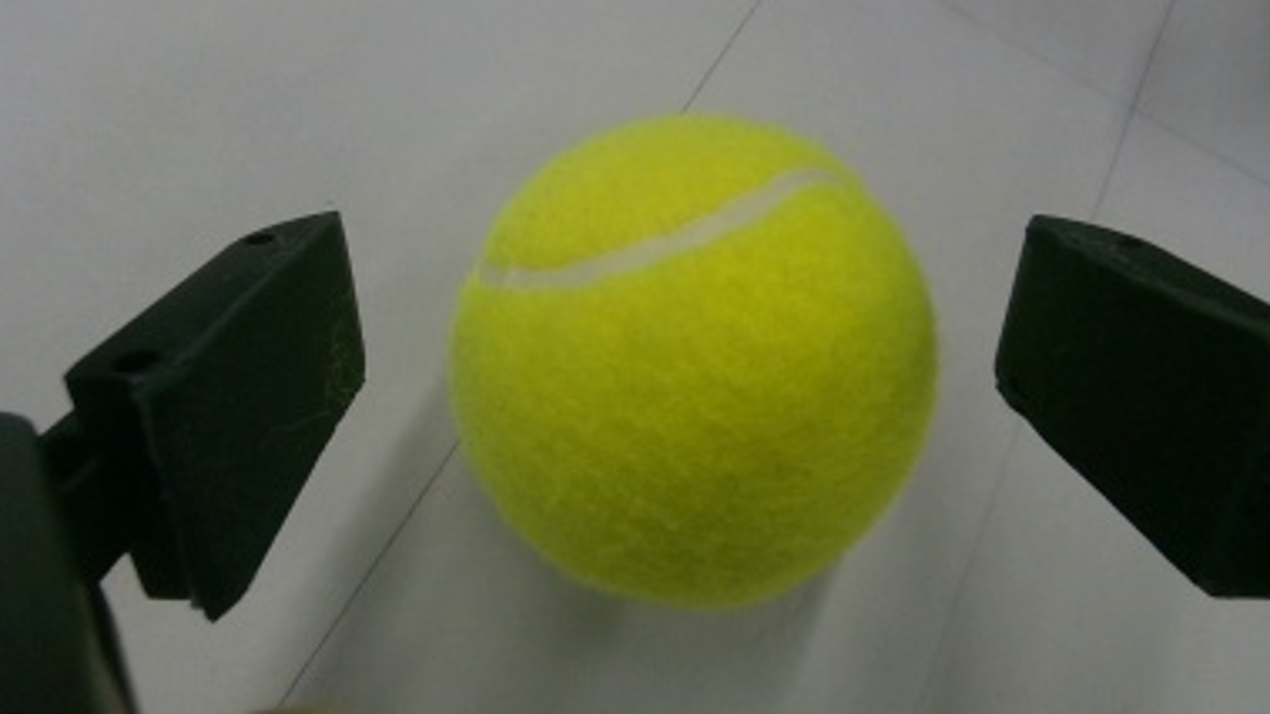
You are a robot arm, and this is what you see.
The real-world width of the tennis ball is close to 5.6 cm.
